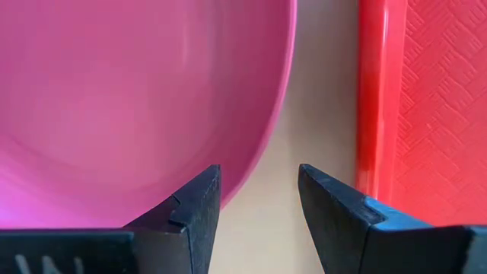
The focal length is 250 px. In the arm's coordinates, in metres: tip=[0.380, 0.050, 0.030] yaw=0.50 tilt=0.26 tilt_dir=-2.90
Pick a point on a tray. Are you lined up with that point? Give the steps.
Tray: at (426, 114)
Spot straight below the gripper: (274, 154)
Gap right in the picture ≈ 0.070 m
Gap up in the picture ≈ 0.027 m
Picture right, in the arm's axes = (cos(yaw), sin(yaw)) = (cos(0.50), sin(0.50)) = (0.878, 0.479)
Picture up, in the arm's axes = (-sin(yaw), cos(yaw)) = (-0.479, 0.878)
Move = gap right × picture right + gap up × picture up = 0.070 × (0.878, 0.479) + 0.027 × (-0.479, 0.878) = (0.049, 0.057) m
Goal = tip + move = (0.380, 0.050) + (0.049, 0.057) = (0.429, 0.107) m
Length of the move = √(0.049² + 0.057²) = 0.075 m
Lined up (within 0.02 m)? 0.075 ≥ 0.02, so no
